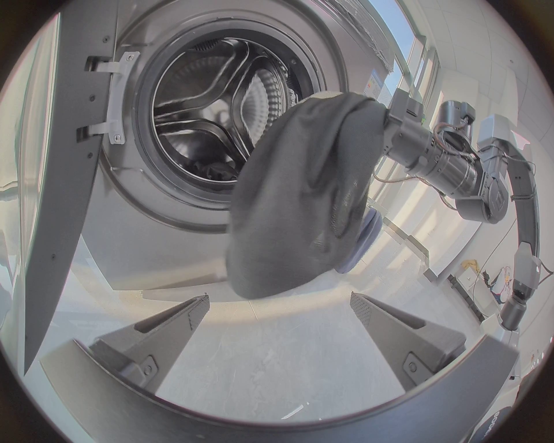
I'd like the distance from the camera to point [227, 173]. Approximately 349 millimeters.
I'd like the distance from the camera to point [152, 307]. Approximately 298 millimeters.
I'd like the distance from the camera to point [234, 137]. Approximately 460 millimeters.
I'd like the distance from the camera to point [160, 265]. Approximately 295 millimeters.
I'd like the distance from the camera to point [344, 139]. Approximately 127 millimeters.
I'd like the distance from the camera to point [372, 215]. Approximately 576 millimeters.
